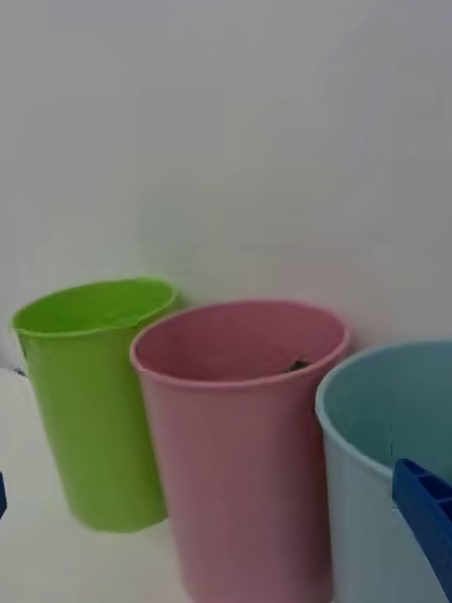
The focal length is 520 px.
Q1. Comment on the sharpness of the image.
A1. The image is slightly soft, with little fine detail.

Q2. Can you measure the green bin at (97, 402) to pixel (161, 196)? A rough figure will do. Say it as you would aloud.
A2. Eight inches.

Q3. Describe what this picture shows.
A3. Three open-topped bins, one lime green, one pink and one pale blue, stand in a row on a white surface against a plain white wall, with blue gripper parts at the edges of the view.

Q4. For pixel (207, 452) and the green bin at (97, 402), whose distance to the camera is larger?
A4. The green bin at (97, 402).

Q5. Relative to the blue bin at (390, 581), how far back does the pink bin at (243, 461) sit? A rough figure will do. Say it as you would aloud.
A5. Four inches.

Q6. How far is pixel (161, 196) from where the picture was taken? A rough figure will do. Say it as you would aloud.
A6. Twenty-one inches.

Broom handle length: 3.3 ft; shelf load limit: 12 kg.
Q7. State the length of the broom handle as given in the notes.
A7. 3.3 ft

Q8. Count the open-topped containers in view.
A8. Three

